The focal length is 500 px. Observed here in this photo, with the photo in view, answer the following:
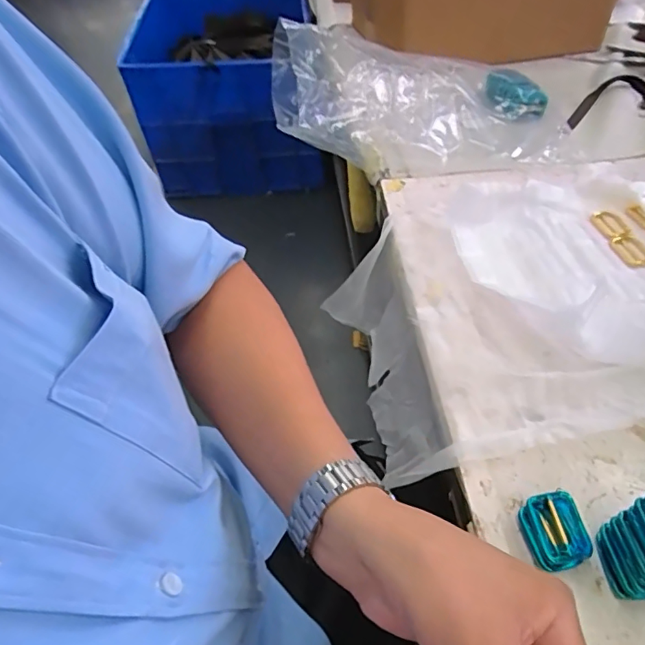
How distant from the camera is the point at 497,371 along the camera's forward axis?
38.3 cm

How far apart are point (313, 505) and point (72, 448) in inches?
4.45

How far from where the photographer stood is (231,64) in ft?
6.483

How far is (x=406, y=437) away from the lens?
43.4 centimetres

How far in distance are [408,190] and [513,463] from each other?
14.76 inches

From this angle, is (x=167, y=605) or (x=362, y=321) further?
(x=362, y=321)

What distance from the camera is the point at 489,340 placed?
1.395 ft

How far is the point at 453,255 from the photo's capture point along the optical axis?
0.497 metres

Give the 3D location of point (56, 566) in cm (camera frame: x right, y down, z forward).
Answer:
(-9.7, 9.1, 19.0)

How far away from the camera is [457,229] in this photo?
523 mm

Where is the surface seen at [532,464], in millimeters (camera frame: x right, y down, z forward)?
(153, 103, 339)

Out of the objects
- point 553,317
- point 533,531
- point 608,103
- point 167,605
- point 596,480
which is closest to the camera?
point 167,605

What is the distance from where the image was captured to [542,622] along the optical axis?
0.671 feet

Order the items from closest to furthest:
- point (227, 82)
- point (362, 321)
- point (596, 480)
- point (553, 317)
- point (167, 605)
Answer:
point (167, 605), point (596, 480), point (553, 317), point (362, 321), point (227, 82)

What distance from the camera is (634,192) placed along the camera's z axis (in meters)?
0.552

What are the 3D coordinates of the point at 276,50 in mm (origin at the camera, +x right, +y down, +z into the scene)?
(-51, -339, 715)

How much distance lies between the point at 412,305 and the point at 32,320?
0.333 meters

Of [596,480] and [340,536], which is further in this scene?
[596,480]

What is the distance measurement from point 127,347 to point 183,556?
109mm

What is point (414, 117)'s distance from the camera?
0.638 m

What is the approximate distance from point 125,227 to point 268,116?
176.6 cm

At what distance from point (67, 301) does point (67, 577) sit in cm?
10.5

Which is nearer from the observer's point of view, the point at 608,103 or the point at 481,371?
the point at 481,371
